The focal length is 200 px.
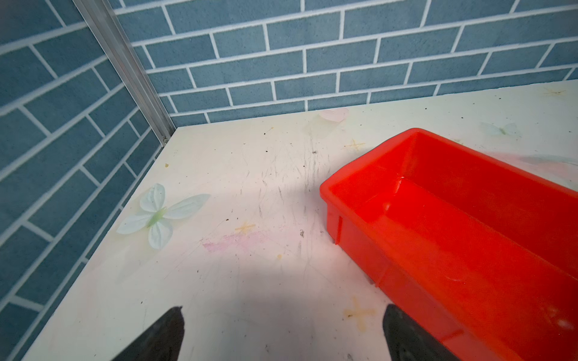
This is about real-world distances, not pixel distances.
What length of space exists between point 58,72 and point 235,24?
25.4 cm

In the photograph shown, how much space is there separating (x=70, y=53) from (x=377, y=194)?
451 millimetres

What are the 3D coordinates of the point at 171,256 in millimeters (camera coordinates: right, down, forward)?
(-124, 65, 226)

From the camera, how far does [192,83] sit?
397 mm

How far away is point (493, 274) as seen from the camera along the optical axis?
0.165m

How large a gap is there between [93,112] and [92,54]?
8.5 centimetres

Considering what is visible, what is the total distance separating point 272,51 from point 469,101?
0.340 metres

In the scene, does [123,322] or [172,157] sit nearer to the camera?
[123,322]

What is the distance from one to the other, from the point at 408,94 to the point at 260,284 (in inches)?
16.52

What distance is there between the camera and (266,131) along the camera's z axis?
0.368m

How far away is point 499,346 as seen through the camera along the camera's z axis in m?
0.093

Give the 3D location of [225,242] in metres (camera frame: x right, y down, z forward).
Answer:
(-0.063, 0.051, 0.227)

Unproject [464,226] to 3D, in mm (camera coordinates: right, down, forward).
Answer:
(177, 29, 195)

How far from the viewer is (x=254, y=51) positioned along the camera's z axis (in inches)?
14.00

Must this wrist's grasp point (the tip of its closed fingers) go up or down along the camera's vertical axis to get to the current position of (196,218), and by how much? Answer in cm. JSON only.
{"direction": "up", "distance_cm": 2.2}

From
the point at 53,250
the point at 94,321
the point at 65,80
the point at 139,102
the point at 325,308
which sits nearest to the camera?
the point at 325,308

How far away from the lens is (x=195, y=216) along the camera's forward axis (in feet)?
0.851

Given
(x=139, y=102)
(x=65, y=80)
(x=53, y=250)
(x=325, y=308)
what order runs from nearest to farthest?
1. (x=325, y=308)
2. (x=53, y=250)
3. (x=65, y=80)
4. (x=139, y=102)

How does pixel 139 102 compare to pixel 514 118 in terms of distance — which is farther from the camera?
pixel 139 102

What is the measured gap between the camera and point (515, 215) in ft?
0.552

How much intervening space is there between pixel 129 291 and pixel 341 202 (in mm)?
225

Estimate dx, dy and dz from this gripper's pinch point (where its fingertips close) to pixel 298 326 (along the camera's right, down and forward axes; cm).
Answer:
(1.4, 4.9, 7.0)

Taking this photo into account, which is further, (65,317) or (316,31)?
(316,31)

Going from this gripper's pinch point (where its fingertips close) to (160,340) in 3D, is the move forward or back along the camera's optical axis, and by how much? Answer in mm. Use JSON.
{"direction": "back", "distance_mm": 20}

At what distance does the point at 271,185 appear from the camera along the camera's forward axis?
0.276m

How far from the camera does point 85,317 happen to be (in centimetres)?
19.5

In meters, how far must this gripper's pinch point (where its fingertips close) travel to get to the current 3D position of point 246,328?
0.096
